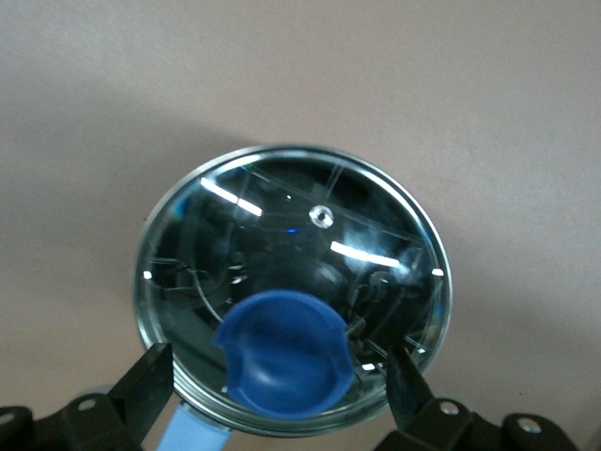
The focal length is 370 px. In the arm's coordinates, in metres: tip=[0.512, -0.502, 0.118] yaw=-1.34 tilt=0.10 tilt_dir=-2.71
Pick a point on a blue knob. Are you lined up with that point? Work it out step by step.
Blue knob: pixel (286, 352)
Going straight down, the gripper lands at: (280, 367)
Gap right in the image: about 0.004 m
Gap up in the image: about 0.012 m
Image right, in the arm's axes = (cos(yaw), sin(yaw)) = (cos(-1.34), sin(-1.34)) = (0.229, -0.973)
Image up, in the arm's axes = (-sin(yaw), cos(yaw)) = (0.973, 0.229)
Move = gap right * image right + gap up * image up = 0.004 * (0.229, -0.973) + 0.012 * (0.973, 0.229) = (0.013, -0.001) m
Goal = tip + move = (0.512, -0.502) + (0.013, -0.001) = (0.525, -0.503) m
Length of the move = sqrt(0.013^2 + (-0.001)^2) = 0.013 m
Lined up (within 0.02 m)? 0.013 < 0.02, so yes
